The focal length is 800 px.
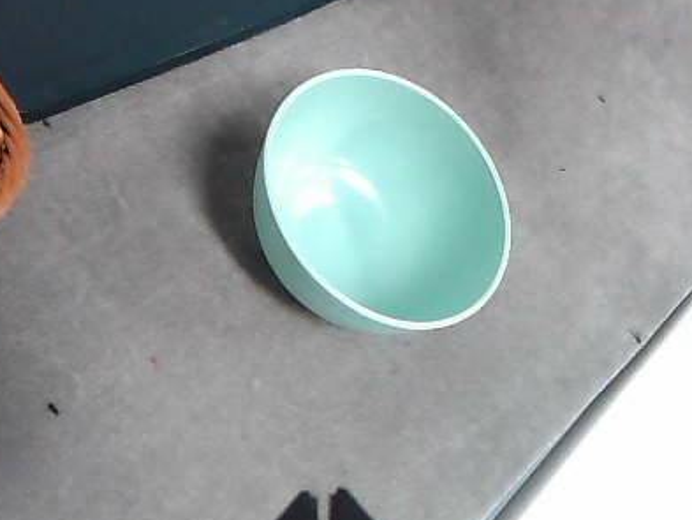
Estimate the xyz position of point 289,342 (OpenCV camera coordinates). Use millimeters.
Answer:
(-25, 37, 354)

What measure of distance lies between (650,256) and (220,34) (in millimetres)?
283

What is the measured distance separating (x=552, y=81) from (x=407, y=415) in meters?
0.250

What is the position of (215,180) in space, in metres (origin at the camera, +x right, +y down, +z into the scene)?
(-0.060, -0.036, 0.368)

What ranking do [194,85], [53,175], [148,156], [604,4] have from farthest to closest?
[604,4]
[194,85]
[148,156]
[53,175]

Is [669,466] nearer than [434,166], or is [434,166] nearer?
[434,166]

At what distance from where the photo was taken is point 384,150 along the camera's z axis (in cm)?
39.1

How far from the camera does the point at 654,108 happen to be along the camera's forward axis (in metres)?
0.549

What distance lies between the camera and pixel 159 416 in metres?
0.313

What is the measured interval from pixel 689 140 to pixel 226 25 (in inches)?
12.99

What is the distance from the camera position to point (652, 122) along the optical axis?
542 mm

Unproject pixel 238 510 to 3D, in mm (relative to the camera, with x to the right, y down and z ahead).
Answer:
(-43, 100, 313)

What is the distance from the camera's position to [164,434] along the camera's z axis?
0.311m

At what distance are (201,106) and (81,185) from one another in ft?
0.242

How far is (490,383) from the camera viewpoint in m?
0.398

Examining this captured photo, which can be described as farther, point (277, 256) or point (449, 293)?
point (449, 293)

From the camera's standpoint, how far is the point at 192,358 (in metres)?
0.329

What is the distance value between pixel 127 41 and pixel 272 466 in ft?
0.659

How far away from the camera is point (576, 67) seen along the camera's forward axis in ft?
1.729

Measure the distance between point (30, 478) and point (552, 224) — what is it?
1.014ft

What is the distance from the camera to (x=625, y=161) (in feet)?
1.690

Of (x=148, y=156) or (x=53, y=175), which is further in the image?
(x=148, y=156)

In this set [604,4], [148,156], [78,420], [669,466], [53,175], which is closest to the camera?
[78,420]
